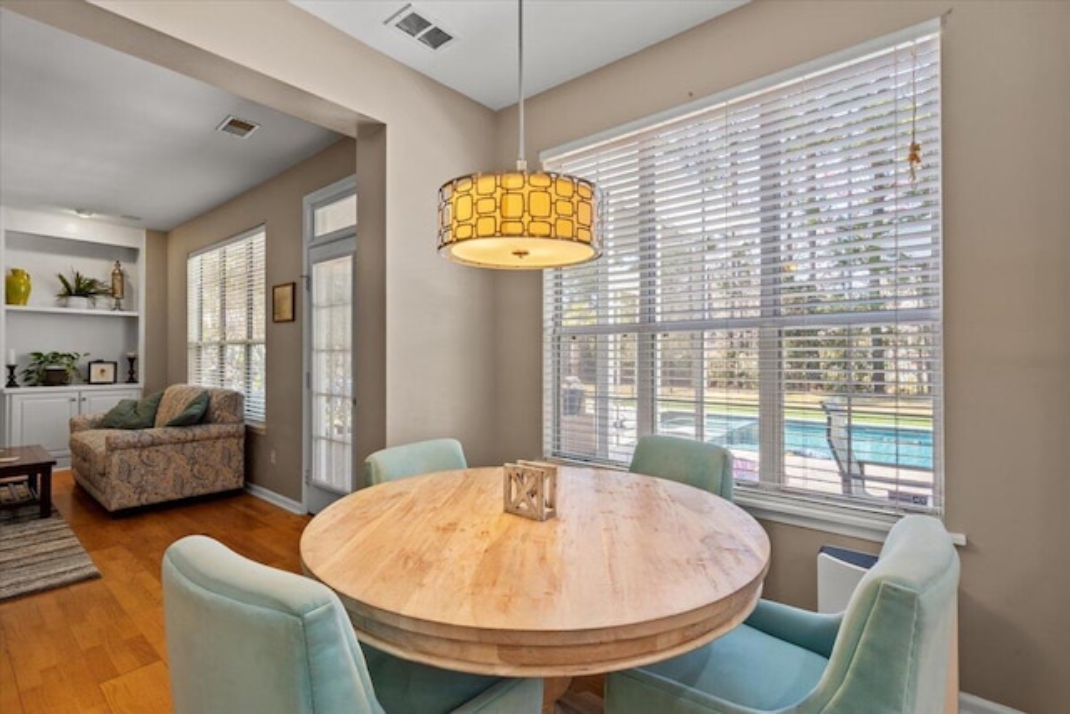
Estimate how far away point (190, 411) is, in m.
4.38
